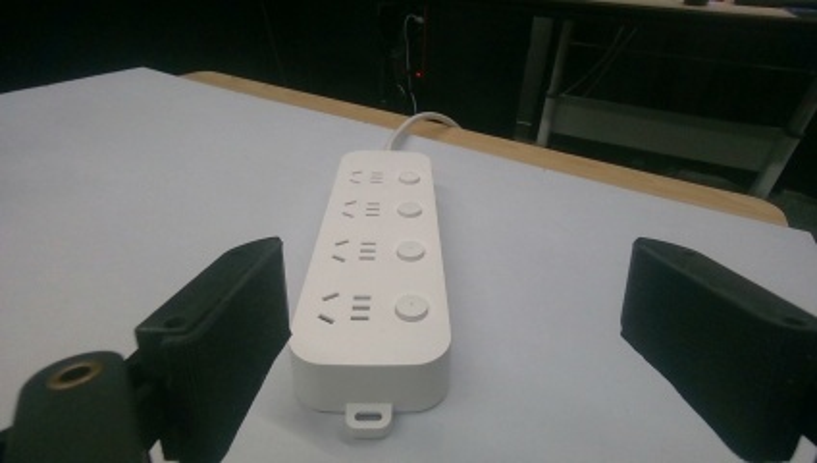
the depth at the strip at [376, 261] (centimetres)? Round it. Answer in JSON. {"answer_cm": 21}
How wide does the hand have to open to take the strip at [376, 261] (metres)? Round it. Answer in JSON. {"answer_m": 0.07}
